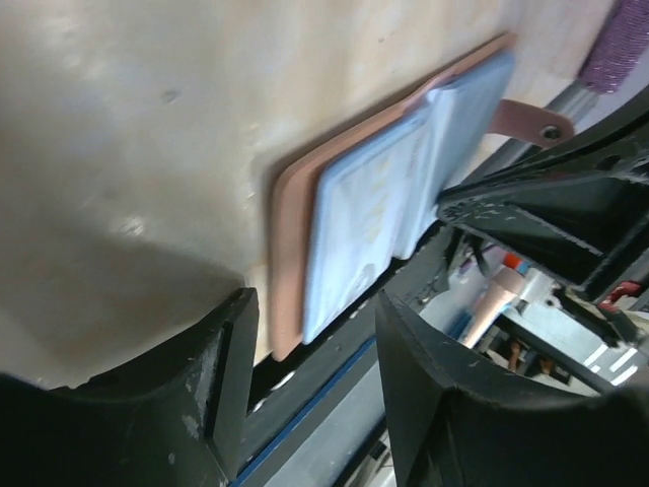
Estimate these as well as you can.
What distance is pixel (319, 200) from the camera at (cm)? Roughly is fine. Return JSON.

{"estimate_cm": 13}

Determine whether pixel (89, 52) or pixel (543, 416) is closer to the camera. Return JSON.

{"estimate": "pixel (543, 416)"}

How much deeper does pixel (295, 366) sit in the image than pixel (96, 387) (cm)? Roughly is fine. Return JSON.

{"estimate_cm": 16}

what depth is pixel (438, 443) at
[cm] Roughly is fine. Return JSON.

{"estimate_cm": 7}

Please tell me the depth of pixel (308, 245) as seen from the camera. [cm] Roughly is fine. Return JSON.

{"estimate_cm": 15}

